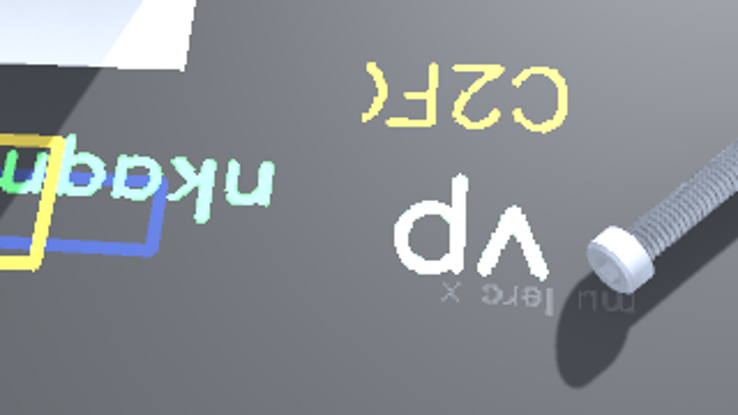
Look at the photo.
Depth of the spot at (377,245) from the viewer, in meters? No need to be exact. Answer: I'd say 0.16 meters.
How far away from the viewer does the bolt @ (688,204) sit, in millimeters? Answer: Depth: 149 millimeters.
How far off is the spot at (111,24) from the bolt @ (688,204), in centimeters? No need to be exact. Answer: roughly 10 centimeters
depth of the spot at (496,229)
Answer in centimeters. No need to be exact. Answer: Roughly 16 centimeters from the viewpoint.
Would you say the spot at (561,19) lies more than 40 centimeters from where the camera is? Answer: No
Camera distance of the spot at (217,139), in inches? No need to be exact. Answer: Its depth is about 6 inches.
